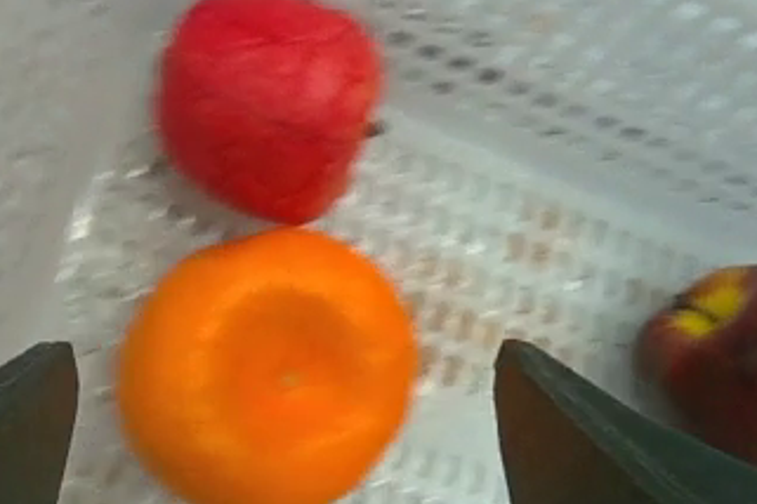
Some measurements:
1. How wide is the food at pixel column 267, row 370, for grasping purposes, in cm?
Around 7.4 cm, I'd say.
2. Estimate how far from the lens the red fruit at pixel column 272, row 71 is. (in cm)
Approximately 24.1 cm.
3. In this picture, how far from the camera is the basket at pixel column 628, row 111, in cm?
The depth is 29.1 cm.
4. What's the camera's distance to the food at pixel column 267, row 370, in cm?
Approximately 24.4 cm.
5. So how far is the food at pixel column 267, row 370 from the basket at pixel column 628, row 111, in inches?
Straight line: 5.6 in.
